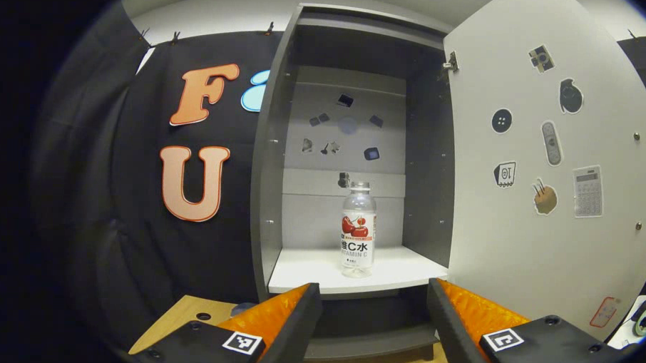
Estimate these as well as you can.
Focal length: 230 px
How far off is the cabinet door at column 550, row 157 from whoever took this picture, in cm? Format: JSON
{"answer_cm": 16.8}

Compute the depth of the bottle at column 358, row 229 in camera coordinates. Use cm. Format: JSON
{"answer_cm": 39.8}

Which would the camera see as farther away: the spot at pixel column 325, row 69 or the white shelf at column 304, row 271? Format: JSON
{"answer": "spot at pixel column 325, row 69"}

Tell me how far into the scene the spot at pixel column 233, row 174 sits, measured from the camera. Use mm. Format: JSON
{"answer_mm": 824}

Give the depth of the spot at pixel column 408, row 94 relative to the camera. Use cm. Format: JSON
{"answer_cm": 67.2}

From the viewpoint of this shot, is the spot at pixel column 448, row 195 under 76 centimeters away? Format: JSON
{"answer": true}

